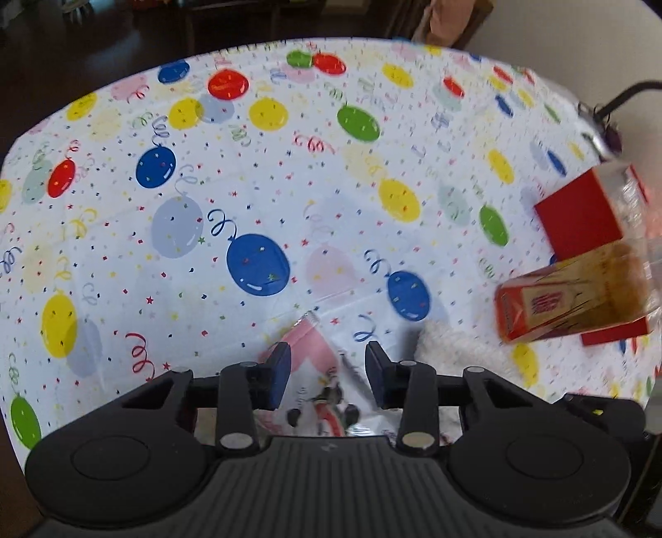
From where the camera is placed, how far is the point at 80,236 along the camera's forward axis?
0.644 ft

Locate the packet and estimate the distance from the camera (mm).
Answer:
[318, 373], 185 mm

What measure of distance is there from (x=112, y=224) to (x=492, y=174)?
1.318 ft

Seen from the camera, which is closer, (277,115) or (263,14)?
(277,115)

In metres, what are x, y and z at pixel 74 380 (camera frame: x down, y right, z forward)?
(0.081, -0.195, 0.167)

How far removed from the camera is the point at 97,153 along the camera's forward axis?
8.53 inches

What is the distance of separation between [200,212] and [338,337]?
5.72 inches

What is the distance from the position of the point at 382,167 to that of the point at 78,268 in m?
0.286

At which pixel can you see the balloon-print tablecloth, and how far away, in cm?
(257, 173), 24.9 cm

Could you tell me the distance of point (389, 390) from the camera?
0.332 feet

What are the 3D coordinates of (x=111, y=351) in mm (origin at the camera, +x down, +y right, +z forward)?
(56, -160, 183)

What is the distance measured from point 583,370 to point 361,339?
326 mm

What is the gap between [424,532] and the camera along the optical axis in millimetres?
35

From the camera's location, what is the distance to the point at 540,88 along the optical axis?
469 millimetres

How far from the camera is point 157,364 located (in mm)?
190

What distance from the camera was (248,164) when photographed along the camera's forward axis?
24.9 centimetres

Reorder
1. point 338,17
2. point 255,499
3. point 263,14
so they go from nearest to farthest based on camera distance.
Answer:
point 255,499
point 263,14
point 338,17

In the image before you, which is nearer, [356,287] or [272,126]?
[356,287]

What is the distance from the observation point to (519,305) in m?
0.242
